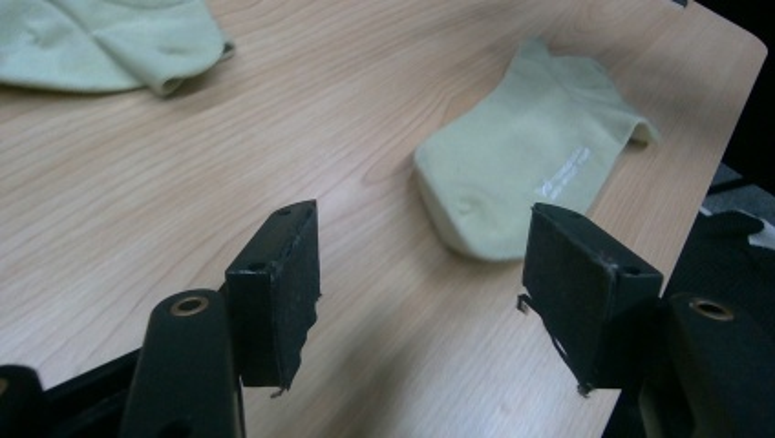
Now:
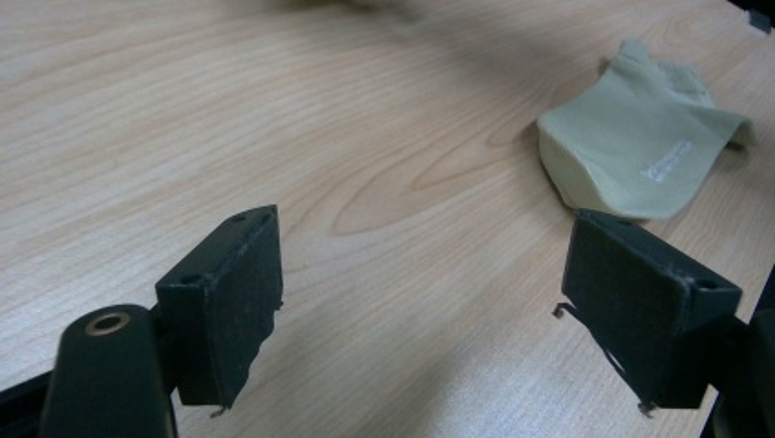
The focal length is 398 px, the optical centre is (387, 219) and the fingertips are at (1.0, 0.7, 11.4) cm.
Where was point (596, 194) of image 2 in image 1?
[462, 240]
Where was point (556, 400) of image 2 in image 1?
out of view
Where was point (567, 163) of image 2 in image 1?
[436, 204]
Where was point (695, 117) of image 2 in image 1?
[594, 120]
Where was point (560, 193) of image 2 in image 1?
[438, 232]
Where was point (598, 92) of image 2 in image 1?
[495, 100]
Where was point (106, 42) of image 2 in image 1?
out of view
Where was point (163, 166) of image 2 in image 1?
out of view
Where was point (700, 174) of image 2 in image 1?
[597, 184]
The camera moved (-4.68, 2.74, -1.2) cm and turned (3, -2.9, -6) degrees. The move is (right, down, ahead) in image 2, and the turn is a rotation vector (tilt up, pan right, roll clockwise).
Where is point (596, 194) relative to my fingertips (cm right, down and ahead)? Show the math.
Same point in image 1: (462, 240)
Lens distortion: small
Corrected for the turn = (462, 240) rotated by (-3, 2.9, 6) degrees = (480, 270)
Shift in x = 480 - 596 = -116 px
Pixels from centre = 480 - 387 = 93 px
Depth = (focal length · move right - pixels from centre · move ahead) / shift = (398 · (-4.68) - 93 · (-1.2)) / (-116) = (-1862.64 - (-111.6)) / (-116) = -1751.04 / (-116) = 15.1 cm
Right of the camera = (x - centre x) · depth / focal length = (596 - 387) · 15.1 / 398 = 7.9 cm
Down from the camera = (y - centre y) · depth / focal length = (194 - 219) · 15.1 / 398 = -0.9 cm
From the fingertips = (right, down, depth) - fingertips = (7.9, -0.9, 15.1) - (1.0, 0.7, 11.4) = (6.9, -1.6, 3.7) cm
Between the fingers? no
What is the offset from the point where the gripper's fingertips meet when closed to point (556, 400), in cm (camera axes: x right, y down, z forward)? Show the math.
Same point in image 1: out of view, so can't triangulate
Estimated depth ≈ 12.2 cm
Right of the camera = (x - centre x) · depth / focal length = (556 - 387) · 12.2 / 398 = 5.2 cm
Down from the camera = (y - centre y) · depth / focal length = (400 - 219) · 12.2 / 398 = 5.5 cm
From the fingertips = (right, down, depth) - fingertips = (5.2, 5.5, 12.2) - (1.0, 0.7, 11.4) = (4.2, 4.8, 0.8) cm
Between the fingers? no
